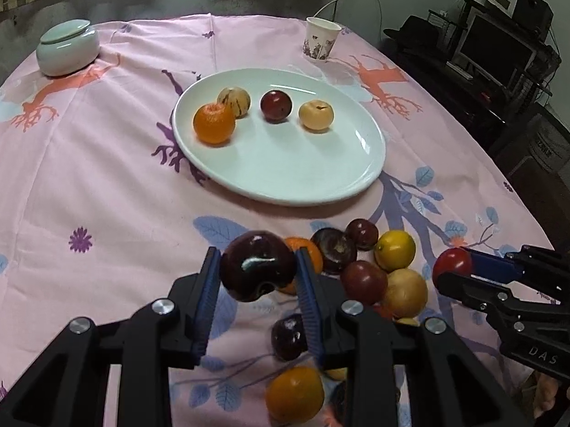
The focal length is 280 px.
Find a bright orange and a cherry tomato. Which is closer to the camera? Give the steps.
Bright orange: at (214, 122), depth ~ 29.4 cm
Cherry tomato: at (456, 260), depth ~ 14.6 cm
Compare the depths: 14.6 < 29.4
Closer: cherry tomato
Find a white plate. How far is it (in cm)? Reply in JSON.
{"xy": [275, 163], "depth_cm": 31.1}
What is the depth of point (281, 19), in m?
0.692
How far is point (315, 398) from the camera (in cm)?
13.7
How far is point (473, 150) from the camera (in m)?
0.387
